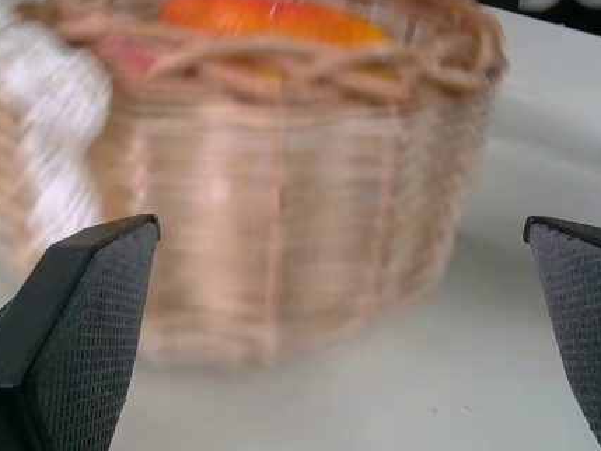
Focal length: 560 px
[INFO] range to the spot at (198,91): 0.146 metres
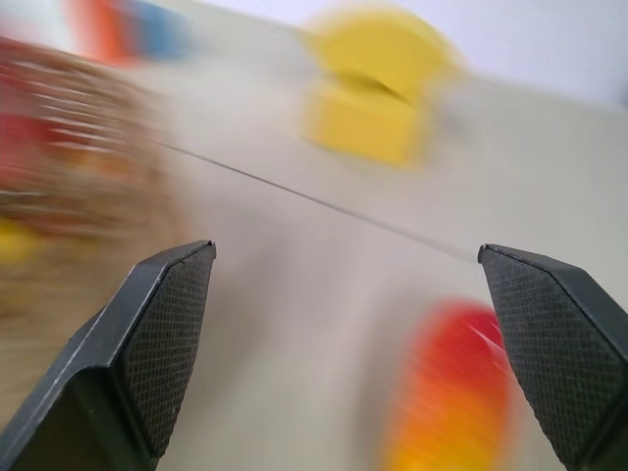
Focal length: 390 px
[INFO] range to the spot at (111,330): 0.060 metres
